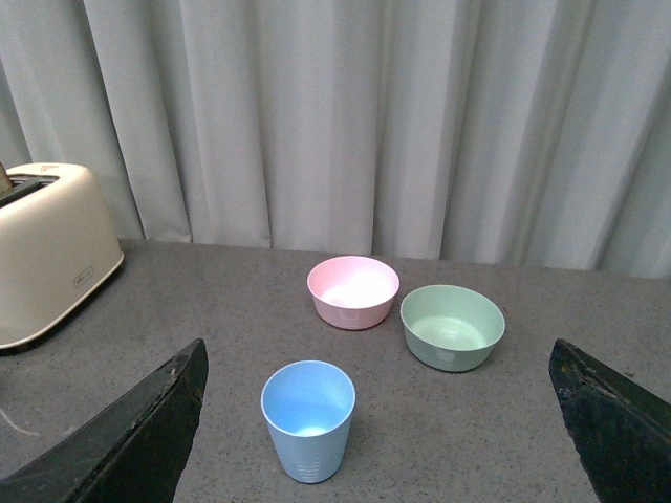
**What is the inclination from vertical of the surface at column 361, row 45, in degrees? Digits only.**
1

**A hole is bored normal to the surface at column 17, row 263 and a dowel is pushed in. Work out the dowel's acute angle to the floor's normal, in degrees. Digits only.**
86

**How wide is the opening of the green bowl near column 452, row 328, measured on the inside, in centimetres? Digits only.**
11.0

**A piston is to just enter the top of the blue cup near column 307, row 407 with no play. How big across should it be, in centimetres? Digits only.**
7.2

